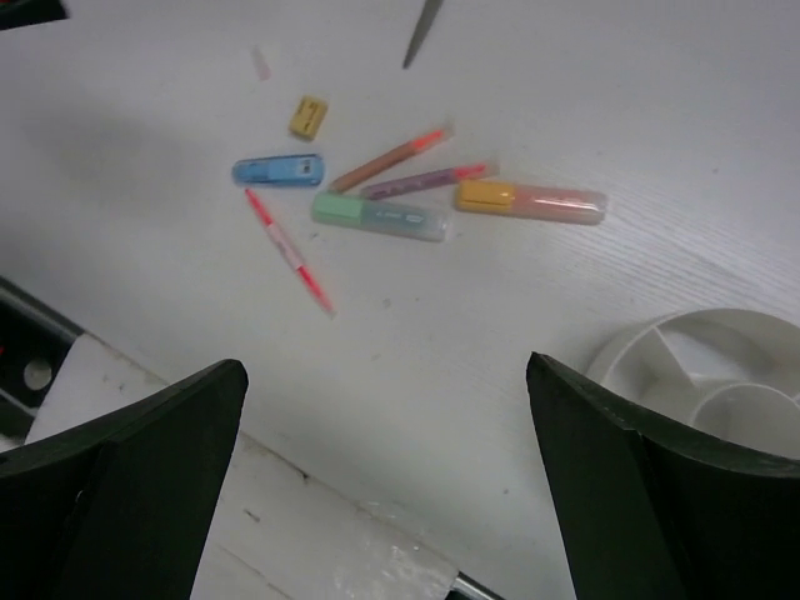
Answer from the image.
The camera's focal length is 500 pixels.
TCP lateral offset to the blue marker seen at (298, 169): 8.4 cm left
required lateral move for the orange pen seen at (438, 136): right
distance, fingertips to the yellow block seen at (313, 109): 34.9 cm
L/R of the red pen seen at (276, 234) w.r.t. gripper: left
the blue marker seen at (298, 169) approach depth from fingertips: 28.3 cm
